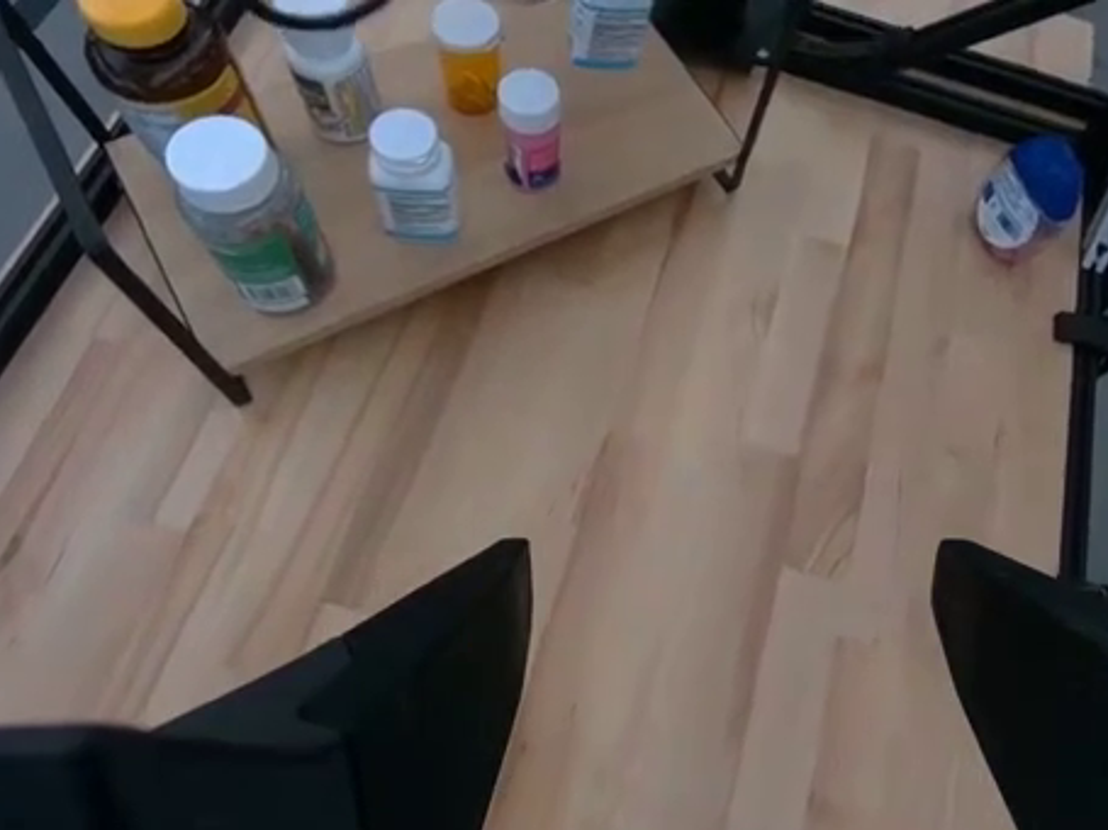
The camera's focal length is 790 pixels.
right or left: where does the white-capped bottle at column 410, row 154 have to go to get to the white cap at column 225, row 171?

left

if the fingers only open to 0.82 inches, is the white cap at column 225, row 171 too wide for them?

yes

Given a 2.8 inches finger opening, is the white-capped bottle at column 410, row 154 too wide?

no

